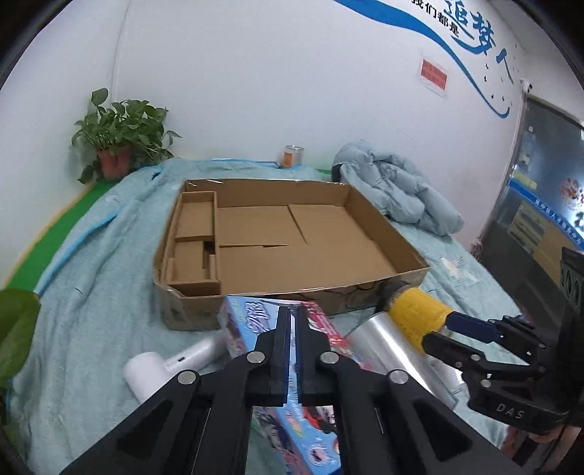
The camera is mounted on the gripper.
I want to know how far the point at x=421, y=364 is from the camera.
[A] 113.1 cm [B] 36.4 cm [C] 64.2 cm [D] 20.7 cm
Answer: D
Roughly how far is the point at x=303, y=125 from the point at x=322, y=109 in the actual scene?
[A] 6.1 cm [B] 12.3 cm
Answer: B
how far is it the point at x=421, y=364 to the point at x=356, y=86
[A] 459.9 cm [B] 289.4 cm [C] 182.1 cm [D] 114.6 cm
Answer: D
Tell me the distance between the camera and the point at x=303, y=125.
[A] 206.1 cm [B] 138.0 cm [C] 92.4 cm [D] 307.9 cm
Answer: C
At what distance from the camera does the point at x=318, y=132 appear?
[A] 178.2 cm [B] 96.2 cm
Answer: B
